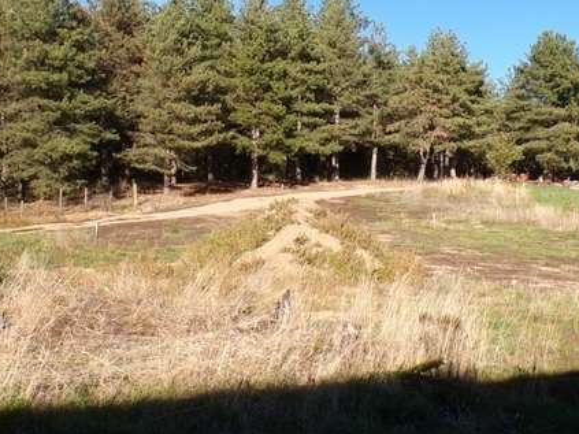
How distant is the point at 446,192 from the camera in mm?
37453

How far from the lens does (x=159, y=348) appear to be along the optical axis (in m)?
7.32

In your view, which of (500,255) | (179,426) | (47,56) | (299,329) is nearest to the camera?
(179,426)

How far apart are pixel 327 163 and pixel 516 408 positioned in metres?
49.7

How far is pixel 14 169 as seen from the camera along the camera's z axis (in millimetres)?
35676

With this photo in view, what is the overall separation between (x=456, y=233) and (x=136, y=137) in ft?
74.8

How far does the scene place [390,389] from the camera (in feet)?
22.1

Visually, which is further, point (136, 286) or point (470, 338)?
point (136, 286)

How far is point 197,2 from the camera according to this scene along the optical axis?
4437 cm

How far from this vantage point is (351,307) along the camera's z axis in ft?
34.3

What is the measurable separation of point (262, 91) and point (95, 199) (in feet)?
40.8

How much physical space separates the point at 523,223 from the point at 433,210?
214 inches

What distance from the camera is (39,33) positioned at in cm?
3515

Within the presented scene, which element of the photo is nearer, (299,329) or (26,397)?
(26,397)

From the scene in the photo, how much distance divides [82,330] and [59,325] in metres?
0.40

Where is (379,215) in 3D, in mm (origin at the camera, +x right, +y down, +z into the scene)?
(4328, -68, 31172)

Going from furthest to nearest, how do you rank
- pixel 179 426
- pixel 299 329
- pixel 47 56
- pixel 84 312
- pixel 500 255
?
pixel 47 56
pixel 500 255
pixel 84 312
pixel 299 329
pixel 179 426

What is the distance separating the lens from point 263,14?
47.2 metres

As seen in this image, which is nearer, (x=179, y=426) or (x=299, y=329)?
(x=179, y=426)

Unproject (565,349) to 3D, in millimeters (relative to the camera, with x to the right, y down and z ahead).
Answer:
(3893, 1876, 8926)

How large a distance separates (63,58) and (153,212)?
950 centimetres

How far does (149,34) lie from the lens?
44195 mm

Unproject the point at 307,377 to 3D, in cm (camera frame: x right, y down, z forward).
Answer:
(20, 167, 692)
